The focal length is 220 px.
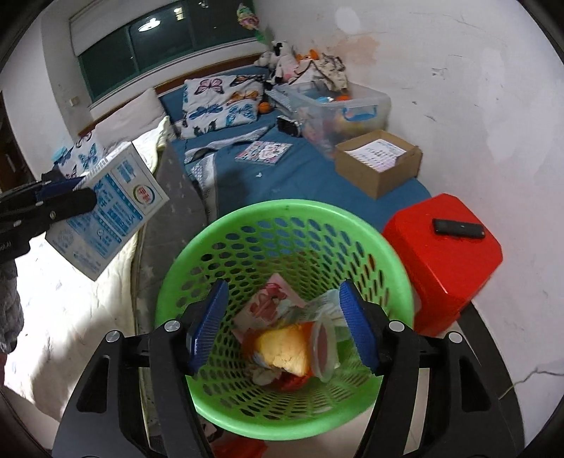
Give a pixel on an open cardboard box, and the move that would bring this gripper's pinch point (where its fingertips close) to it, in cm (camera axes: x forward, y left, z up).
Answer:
(379,163), offset (54.3, -32.5, 25.5)

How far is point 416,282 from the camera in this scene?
0.407m

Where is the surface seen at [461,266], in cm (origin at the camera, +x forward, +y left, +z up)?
(35.1, -38.7, -8.6)

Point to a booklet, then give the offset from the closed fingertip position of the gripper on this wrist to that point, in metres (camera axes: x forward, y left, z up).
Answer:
(264, 152), offset (0.801, 0.088, 0.373)

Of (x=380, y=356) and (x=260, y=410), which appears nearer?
(x=380, y=356)

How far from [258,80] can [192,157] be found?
79.5 cm

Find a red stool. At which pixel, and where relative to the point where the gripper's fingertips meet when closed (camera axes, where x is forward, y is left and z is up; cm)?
(444,260), offset (24.1, -34.3, -3.6)

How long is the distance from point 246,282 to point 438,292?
38.0 cm

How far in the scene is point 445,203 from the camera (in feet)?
1.549

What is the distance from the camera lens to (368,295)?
257mm

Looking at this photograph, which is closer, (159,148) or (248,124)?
(159,148)

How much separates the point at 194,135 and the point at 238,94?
16.61 inches

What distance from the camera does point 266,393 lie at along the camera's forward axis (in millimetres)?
241

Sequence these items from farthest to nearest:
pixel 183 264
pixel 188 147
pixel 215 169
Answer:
1. pixel 188 147
2. pixel 215 169
3. pixel 183 264

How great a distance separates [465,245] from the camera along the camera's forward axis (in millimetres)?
379

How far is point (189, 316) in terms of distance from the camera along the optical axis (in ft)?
0.261

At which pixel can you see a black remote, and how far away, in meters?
(458, 228), 0.396 meters

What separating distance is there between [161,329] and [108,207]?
0.380ft

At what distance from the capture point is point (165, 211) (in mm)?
362

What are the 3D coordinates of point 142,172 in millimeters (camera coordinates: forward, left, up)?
(144, 114, 44)

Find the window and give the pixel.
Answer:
[158,38]

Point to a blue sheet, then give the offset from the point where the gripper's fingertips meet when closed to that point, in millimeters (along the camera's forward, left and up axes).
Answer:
(300, 175), offset (646, -57, 223)

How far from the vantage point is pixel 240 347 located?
0.324 m
